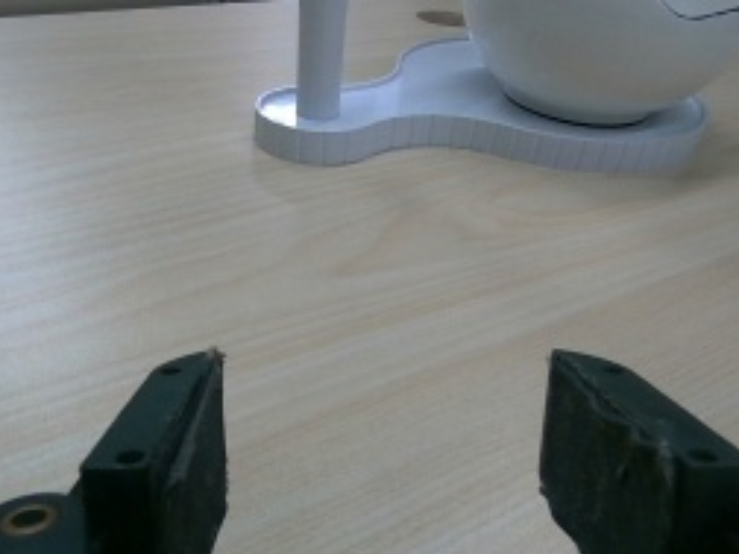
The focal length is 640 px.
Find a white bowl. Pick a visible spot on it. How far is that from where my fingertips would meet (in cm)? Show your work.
Where the fingertips would meet: pixel (388, 394), depth ≈ 11.4 cm
White bowl: pixel (596, 63), depth ≈ 26.8 cm
Forward = object depth - fingertip depth = 26.8 - 11.4 = 15.4 cm
Right of the fingertips ≈ 10.1 cm
Down from the fingertips ≈ -13.0 cm
Straight-line distance = √(forward² + right² + down²) = √(15.4² + 10.1² + (-13.0)²) = 22.5 cm
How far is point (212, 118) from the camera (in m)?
0.315
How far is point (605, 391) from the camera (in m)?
0.087
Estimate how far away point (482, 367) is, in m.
0.188
